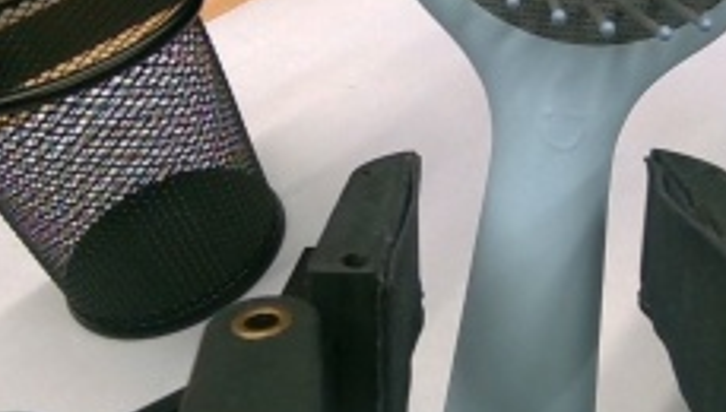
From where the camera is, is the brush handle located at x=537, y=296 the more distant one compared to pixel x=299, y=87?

nope

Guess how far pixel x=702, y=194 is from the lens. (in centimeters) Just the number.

8.1

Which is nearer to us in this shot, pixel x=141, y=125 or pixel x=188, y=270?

pixel x=141, y=125

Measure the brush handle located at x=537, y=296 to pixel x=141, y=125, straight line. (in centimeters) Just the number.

15.2

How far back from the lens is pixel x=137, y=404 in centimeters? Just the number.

22.7

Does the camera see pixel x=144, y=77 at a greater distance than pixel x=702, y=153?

nope

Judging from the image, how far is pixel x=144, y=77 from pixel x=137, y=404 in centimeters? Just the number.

10.1

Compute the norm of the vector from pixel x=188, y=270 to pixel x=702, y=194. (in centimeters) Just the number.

18.7

